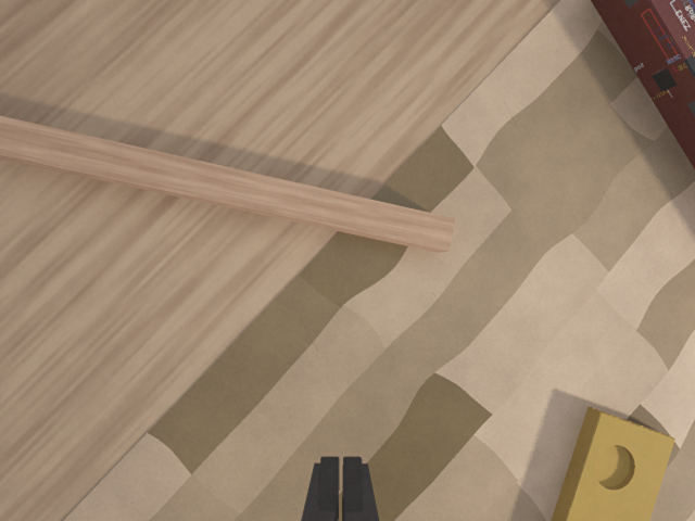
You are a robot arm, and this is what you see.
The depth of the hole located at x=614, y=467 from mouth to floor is 0.003 m.
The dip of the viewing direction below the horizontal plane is 82°.
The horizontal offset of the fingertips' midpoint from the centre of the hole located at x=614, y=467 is 0.155 m.
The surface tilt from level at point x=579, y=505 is 0°.
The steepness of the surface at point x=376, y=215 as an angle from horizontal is 0°.
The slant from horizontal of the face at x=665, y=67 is 90°.
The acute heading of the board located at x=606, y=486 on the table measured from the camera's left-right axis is 70°.
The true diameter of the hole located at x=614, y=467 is 0.023 m.
